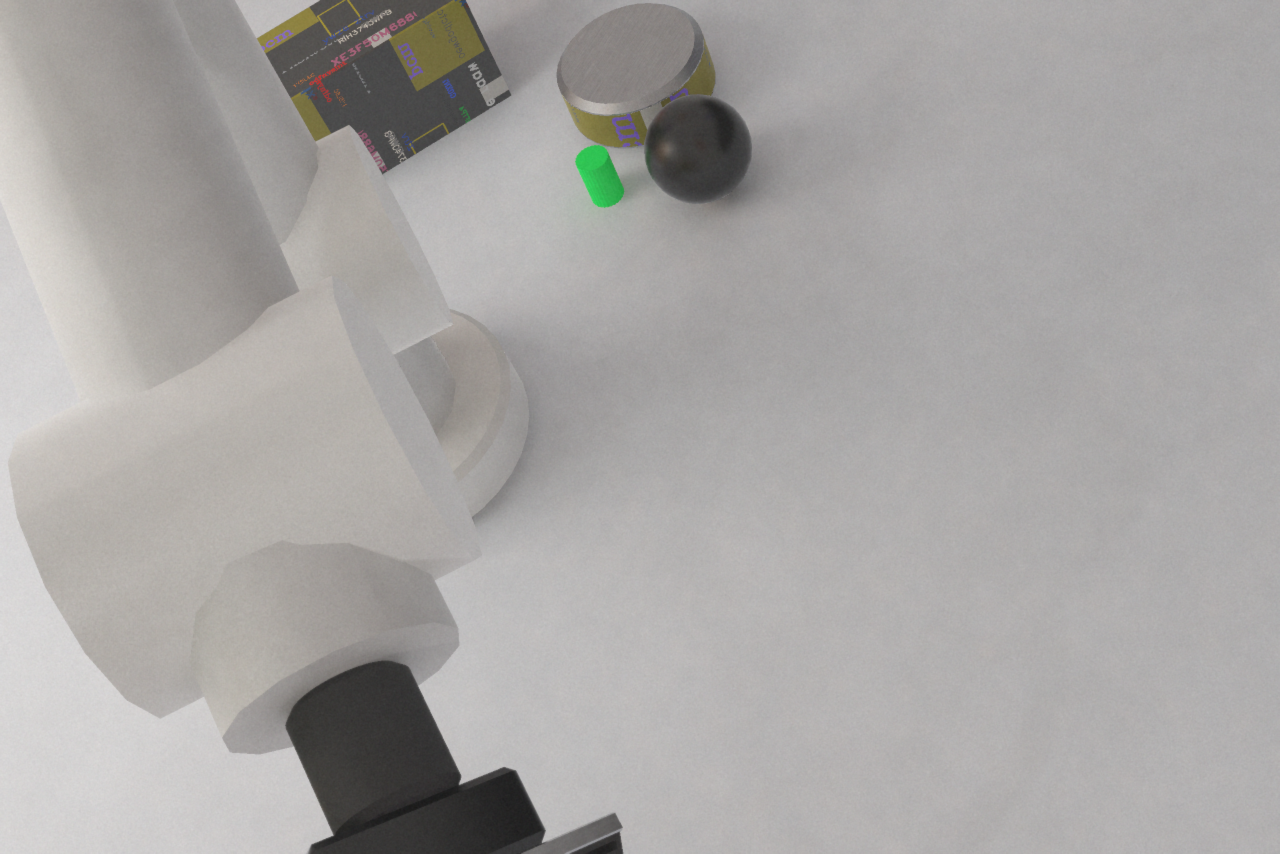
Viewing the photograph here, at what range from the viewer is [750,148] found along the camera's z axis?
90.6cm

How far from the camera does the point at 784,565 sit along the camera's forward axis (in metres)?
0.790

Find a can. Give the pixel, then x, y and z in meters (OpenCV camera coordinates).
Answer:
[632,71], at (-0.004, -0.194, 0.953)

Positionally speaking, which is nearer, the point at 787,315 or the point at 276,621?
the point at 276,621

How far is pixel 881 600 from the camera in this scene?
30.15 inches

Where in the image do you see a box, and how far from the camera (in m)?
(386, 71), 0.970 m

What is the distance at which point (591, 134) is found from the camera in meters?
0.969

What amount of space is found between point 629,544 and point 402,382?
0.264m

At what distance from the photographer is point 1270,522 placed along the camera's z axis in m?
0.734

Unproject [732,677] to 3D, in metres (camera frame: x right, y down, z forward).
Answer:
(0.041, 0.110, 0.765)

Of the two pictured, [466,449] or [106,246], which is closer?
[106,246]

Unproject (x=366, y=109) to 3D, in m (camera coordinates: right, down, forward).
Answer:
(-0.154, -0.178, 0.981)

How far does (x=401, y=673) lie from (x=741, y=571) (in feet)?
0.995

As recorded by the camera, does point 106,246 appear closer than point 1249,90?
Yes

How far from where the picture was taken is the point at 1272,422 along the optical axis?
0.760m

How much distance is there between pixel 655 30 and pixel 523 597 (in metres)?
0.339

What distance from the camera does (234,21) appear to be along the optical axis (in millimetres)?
715

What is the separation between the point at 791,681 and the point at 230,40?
0.357m

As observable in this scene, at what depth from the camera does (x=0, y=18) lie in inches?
21.51
